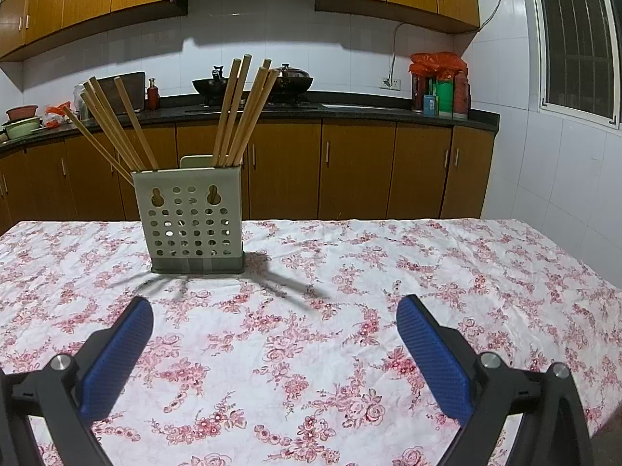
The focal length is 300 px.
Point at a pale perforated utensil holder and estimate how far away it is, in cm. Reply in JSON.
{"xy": [193, 232], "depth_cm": 36.1}
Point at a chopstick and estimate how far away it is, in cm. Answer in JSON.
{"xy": [217, 150], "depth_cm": 31.1}
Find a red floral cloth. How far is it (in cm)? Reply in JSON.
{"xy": [276, 402], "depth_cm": 21.0}
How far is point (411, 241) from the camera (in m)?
0.47
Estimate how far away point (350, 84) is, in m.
1.89
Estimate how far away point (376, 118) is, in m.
1.45
